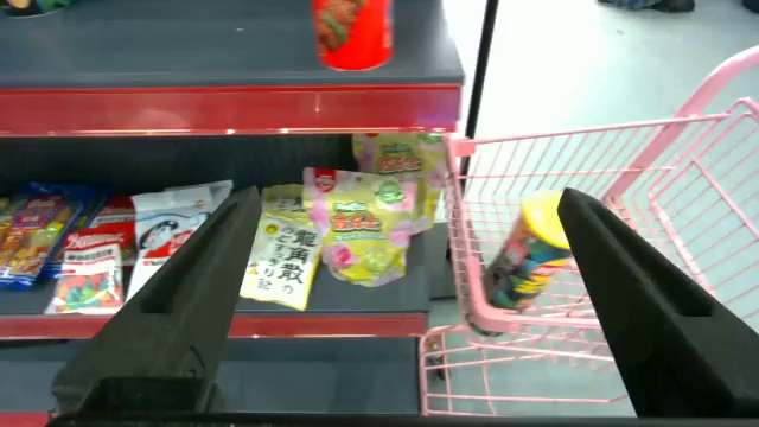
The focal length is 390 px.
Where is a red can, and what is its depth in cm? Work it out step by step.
Pixel: (351, 21)
Edges: (316, 34), (391, 34)
Size in the image = 391 − 316 = 75 px
Real size ≈ 6.3 cm
Depth = focal length × real size ÷ size in the image = 390 × 6.3 ÷ 75 = 32.8 cm
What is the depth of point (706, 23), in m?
2.635
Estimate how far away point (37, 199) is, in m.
0.779
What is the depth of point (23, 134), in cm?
34.2
